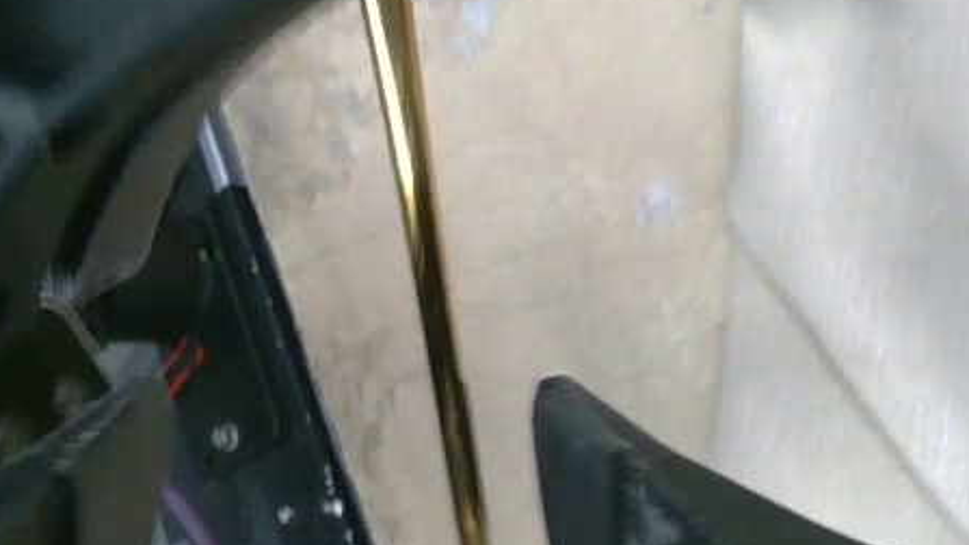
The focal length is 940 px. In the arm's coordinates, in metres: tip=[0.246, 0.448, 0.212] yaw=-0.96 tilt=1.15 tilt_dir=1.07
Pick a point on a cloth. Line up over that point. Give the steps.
Cloth: at (918, 355)
Going straight down, the gripper lands at: (771, 373)
Error right in the image: about 0.041 m
Error up in the image: about 0.005 m
Image right, in the arm's axes = (cos(yaw), sin(yaw)) = (cos(-0.96), sin(-0.96)) = (0.574, -0.819)
Image up, in the arm's axes = (-sin(yaw), cos(yaw)) = (0.819, 0.574)
Move = error right * image right + error up * image up = 0.041 * (0.574, -0.819) + 0.005 * (0.819, 0.574) = (0.028, -0.031) m
Target = tip + move = (0.246, 0.448) + (0.028, -0.031) = (0.274, 0.417) m
Length of the move = sqrt(0.028^2 + (-0.031)^2) = 0.042 m
Lined up before moving (within 0.02 m)? 0.042 >= 0.02, so no
